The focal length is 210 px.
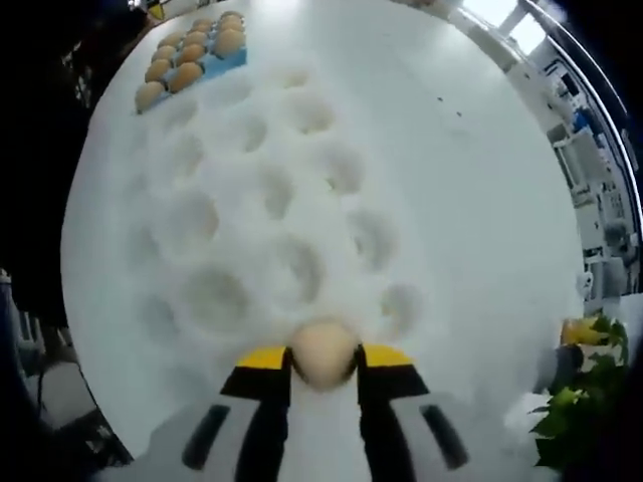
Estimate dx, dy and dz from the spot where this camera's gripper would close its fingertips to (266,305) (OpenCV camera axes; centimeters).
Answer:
(-4.9, -1.7, 0.3)

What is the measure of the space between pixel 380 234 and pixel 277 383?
4.92 inches

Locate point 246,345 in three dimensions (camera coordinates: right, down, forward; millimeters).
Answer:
(-55, 70, 131)

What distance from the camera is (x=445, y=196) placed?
175mm

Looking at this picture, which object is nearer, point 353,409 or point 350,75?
point 353,409

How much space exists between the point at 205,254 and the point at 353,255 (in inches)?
4.09

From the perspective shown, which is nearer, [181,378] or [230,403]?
[230,403]

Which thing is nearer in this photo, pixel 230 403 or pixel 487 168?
pixel 230 403

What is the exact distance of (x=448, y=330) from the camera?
6.14 inches

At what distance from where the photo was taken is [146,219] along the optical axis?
126 mm

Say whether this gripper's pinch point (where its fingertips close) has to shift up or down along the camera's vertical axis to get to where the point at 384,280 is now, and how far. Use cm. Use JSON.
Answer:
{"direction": "up", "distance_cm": 3.0}

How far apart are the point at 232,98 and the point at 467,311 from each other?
0.937ft

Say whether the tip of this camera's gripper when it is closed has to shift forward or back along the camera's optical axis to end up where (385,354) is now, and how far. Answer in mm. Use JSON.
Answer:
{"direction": "back", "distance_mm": 37}

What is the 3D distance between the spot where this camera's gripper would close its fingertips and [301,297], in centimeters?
3.5

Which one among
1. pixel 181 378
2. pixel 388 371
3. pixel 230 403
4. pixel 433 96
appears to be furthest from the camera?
pixel 433 96

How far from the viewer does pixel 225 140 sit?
0.128 m

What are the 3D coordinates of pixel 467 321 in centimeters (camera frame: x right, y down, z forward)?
(13.8, 7.2, 16.0)

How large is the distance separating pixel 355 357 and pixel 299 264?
6.7 cm

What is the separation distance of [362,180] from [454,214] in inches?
3.91

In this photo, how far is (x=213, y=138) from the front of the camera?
0.419 ft

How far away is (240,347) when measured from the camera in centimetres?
13.1

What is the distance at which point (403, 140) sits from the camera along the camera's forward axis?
0.586 feet

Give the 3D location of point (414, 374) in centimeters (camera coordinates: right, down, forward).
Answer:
(3.8, 5.4, 7.2)

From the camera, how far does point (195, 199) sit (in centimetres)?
12.8

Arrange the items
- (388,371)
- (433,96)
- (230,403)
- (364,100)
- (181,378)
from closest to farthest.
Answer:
(230,403)
(388,371)
(181,378)
(364,100)
(433,96)

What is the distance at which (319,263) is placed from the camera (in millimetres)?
136

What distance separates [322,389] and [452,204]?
190mm
